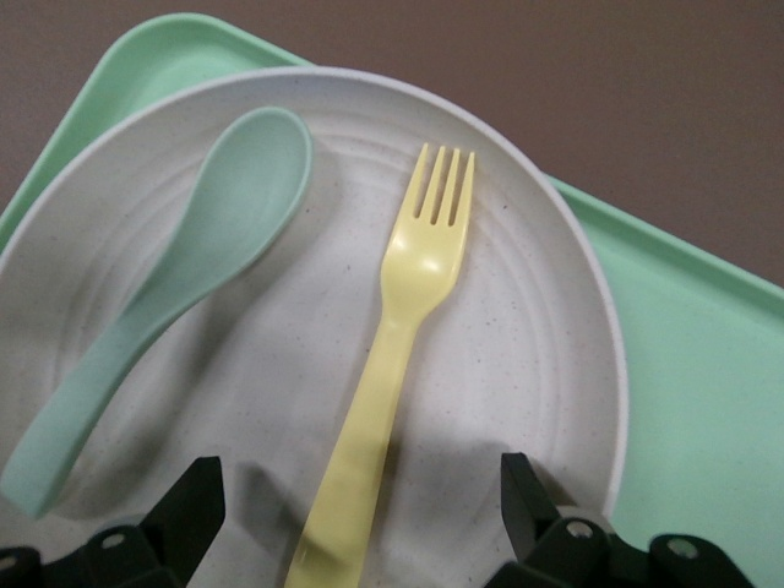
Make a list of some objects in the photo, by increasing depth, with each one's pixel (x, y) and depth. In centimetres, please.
white speckled plate: [526, 354]; 15.0 cm
yellow plastic fork: [422, 262]; 15.2 cm
light green tray: [703, 335]; 15.6 cm
green plastic spoon: [255, 177]; 15.6 cm

